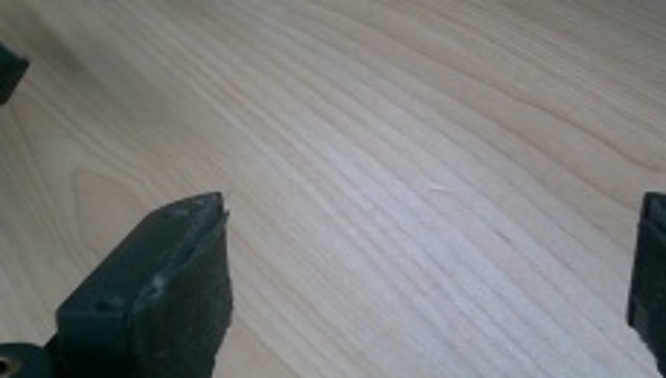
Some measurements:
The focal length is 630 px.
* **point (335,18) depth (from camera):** 250 mm
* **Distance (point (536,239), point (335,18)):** 123 mm
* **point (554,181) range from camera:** 189 mm
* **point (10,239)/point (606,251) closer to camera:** point (606,251)
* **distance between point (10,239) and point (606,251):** 192 mm
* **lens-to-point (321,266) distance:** 190 mm
